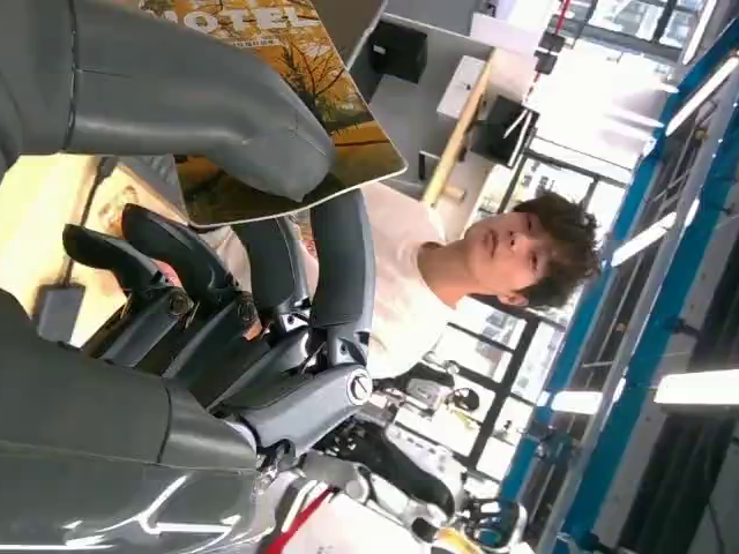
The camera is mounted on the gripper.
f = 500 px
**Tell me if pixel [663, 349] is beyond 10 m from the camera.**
no

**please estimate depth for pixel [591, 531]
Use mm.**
4188 mm

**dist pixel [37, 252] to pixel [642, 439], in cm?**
483 cm

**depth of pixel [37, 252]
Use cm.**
46 cm

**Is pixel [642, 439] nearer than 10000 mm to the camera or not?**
yes

